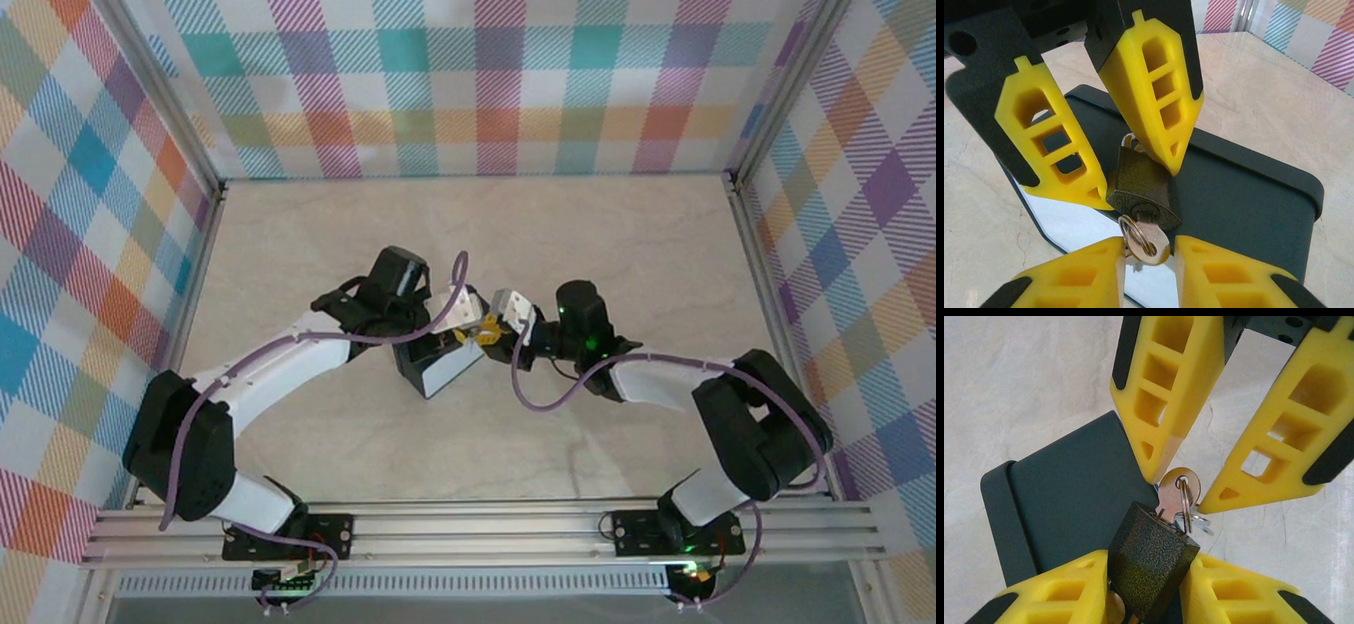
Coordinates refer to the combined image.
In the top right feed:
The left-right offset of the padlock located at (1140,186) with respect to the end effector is 0.4 cm left.
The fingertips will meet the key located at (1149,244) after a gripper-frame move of 0.0 cm left, 0.7 cm up and 0.4 cm back.
